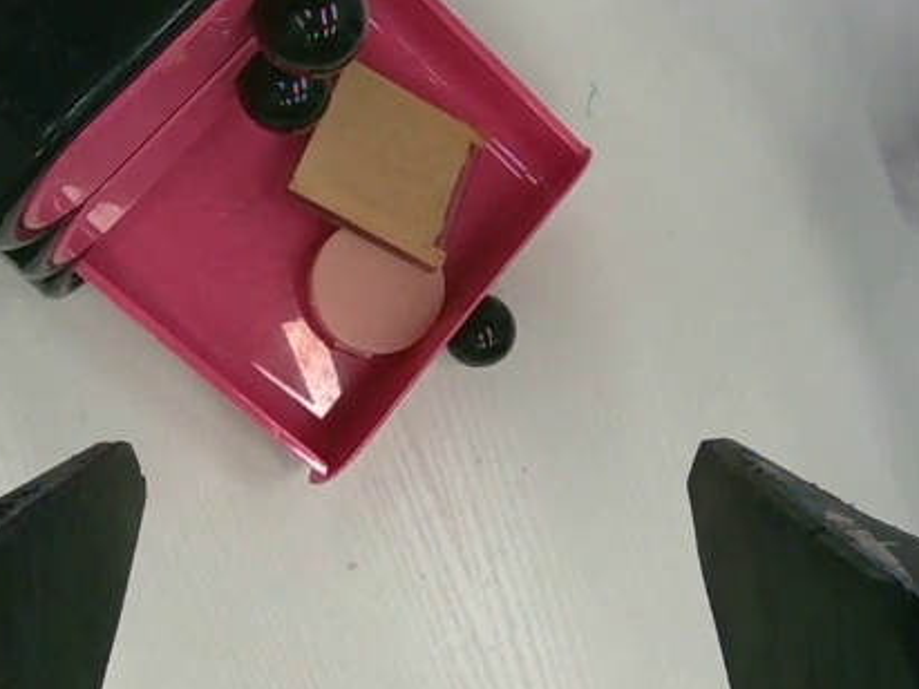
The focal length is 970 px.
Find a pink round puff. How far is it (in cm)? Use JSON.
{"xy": [374, 291], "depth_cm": 38.2}
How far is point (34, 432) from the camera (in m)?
0.369
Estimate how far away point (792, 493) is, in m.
0.113
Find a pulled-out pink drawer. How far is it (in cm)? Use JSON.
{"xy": [202, 238], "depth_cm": 38.1}
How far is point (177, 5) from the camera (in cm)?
21.5
